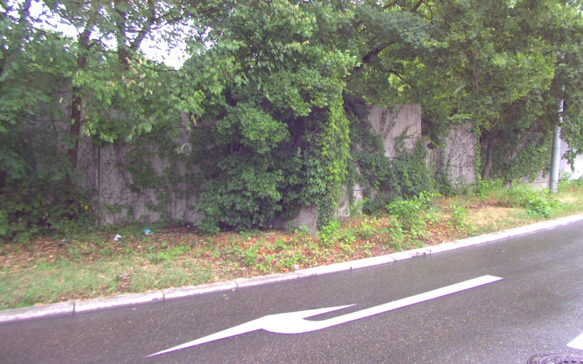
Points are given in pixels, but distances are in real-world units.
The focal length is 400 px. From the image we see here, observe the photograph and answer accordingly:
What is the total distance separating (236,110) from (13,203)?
4151mm

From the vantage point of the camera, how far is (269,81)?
6.95 meters

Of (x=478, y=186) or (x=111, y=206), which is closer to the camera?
(x=111, y=206)

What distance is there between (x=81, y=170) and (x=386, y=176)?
7814mm

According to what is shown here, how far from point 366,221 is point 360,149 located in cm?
250

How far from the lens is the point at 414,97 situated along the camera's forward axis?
12.8 metres

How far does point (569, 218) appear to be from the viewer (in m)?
11.6

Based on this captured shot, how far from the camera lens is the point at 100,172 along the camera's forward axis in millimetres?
8647

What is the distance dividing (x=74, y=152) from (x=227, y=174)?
3.03 meters

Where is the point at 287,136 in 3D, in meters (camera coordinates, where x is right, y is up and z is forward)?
(-0.08, 0.82, 7.47)

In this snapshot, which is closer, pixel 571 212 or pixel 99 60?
pixel 99 60

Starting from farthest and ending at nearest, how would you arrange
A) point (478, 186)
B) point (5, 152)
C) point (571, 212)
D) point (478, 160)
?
point (478, 160) → point (478, 186) → point (571, 212) → point (5, 152)

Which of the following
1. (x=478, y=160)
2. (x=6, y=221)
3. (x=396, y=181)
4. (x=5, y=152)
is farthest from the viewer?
(x=478, y=160)

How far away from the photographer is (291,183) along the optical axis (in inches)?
325

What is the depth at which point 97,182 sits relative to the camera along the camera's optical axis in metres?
8.65

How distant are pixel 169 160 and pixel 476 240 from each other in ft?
23.6

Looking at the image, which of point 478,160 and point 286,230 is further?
point 478,160

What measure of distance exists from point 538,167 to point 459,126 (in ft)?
21.2

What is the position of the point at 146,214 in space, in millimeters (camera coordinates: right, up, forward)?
(-3320, -716, 9256)

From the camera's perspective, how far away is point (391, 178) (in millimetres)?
11452

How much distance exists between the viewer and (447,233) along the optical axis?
898 cm

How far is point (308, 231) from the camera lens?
859 cm

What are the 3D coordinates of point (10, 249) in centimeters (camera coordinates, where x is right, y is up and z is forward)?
(-450, -105, 656)
